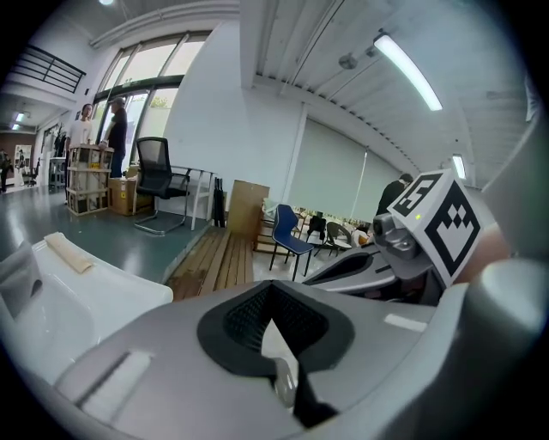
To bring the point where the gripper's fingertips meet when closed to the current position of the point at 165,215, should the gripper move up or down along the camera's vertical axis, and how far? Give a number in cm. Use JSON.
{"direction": "up", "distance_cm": 7.9}

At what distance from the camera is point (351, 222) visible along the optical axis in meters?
2.907

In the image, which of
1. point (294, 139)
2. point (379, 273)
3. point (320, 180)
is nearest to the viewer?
point (379, 273)

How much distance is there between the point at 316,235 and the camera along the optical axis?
254.7 centimetres

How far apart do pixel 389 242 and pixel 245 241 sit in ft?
6.550

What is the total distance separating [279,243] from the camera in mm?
1447

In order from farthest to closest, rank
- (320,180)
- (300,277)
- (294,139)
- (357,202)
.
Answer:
(357,202)
(320,180)
(294,139)
(300,277)

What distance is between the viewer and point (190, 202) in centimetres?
181.3

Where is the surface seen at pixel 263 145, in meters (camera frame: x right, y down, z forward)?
(-0.094, -1.191, 2.000)

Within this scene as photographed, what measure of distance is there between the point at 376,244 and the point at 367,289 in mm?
66

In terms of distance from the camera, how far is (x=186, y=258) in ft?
3.478

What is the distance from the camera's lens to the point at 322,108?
1877 millimetres

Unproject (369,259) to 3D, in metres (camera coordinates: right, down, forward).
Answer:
(0.106, 0.045, 0.114)

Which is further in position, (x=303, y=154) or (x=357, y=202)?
(x=357, y=202)

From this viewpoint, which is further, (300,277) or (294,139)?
(294,139)

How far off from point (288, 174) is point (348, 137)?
70.61 inches

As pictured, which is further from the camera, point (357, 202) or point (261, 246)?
point (357, 202)

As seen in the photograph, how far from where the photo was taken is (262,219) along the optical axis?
207.2 centimetres

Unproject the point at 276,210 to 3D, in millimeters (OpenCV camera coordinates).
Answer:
(83, -70, 1490)

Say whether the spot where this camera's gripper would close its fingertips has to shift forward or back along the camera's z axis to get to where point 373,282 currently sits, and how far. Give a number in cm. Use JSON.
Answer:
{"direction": "back", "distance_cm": 2.5}

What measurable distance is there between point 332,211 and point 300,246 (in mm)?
1676

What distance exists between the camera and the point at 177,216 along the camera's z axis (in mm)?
1733

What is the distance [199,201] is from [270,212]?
3.677ft

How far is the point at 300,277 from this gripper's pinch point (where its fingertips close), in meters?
1.661

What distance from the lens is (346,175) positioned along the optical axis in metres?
2.570

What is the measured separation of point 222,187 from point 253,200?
21.91 inches

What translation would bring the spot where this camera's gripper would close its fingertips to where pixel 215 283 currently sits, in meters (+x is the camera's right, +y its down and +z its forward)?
(-0.441, 0.481, 0.827)
